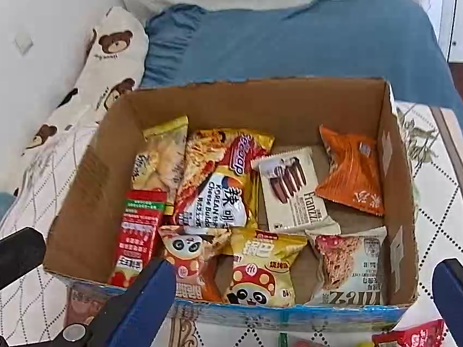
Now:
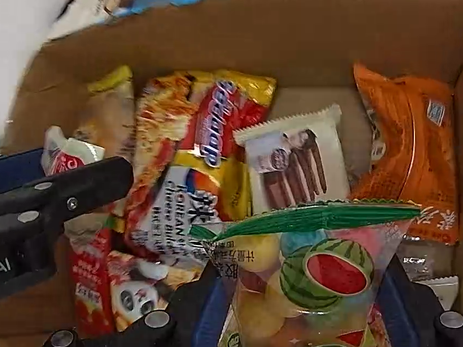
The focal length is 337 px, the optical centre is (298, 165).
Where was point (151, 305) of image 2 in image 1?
[197, 244]
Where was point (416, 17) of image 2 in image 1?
[351, 95]
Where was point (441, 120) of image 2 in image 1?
[369, 154]
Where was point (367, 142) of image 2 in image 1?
[327, 165]
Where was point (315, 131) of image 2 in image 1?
[299, 157]
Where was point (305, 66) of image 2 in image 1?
[292, 128]
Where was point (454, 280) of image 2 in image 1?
[383, 229]
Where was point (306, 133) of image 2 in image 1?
[293, 159]
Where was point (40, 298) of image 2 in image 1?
[91, 258]
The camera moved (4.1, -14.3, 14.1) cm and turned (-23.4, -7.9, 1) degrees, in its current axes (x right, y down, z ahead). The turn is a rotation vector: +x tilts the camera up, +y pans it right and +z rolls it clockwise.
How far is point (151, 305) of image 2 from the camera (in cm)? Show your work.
Same point in image 1: (197, 244)
Lens distortion: too large to triangulate
Estimated depth ≈ 19.1 cm
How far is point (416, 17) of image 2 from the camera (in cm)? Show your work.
Same point in image 1: (351, 95)
Lens distortion: too large to triangulate
Estimated depth ≈ 16.4 cm
